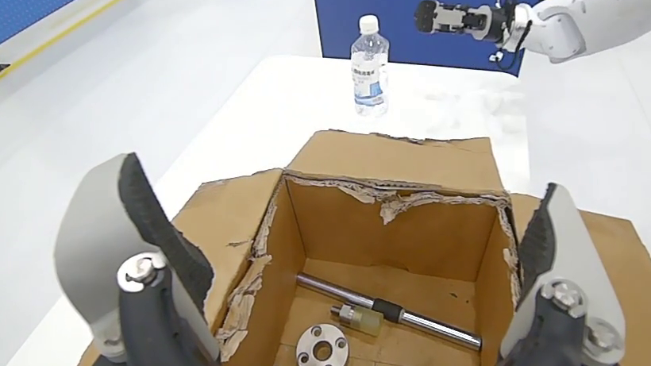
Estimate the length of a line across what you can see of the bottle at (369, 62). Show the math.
Real span ≈ 17.9 cm
Endpoints: (369, 15), (369, 114)
Span in the image = 114 − 15 = 99 px
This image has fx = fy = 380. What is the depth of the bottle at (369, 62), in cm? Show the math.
Distance = focal length × real span / span in the image = 380 × 17.9 / 99 = 68.7 cm
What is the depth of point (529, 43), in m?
0.647
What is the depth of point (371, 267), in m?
0.486
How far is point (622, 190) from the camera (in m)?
1.362
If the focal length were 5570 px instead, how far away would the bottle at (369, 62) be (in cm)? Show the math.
Distance = focal length × real span / span in the image = 5570 × 17.9 / 99 = 1007.1 cm
